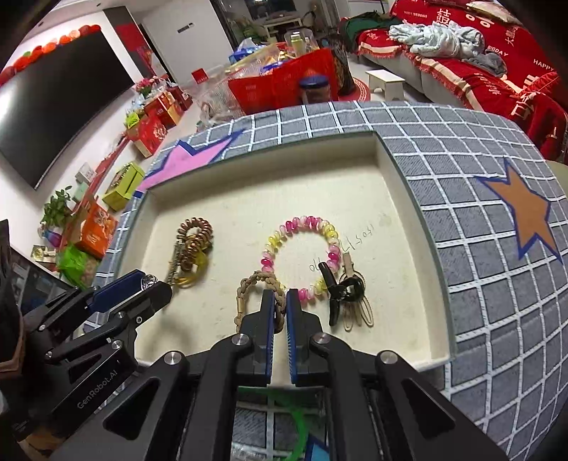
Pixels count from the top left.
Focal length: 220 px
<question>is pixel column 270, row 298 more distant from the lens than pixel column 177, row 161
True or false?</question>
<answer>false</answer>
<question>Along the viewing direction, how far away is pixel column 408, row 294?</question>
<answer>13.5 cm</answer>
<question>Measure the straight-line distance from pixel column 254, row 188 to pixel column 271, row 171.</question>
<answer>2.6 cm</answer>
